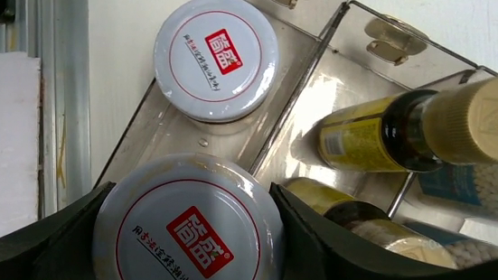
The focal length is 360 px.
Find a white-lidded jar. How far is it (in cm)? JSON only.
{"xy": [189, 243], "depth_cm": 10.2}
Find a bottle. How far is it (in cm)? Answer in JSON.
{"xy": [418, 130], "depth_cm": 13.5}
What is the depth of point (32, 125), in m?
0.269
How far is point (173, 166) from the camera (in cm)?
10.6
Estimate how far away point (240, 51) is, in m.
0.167
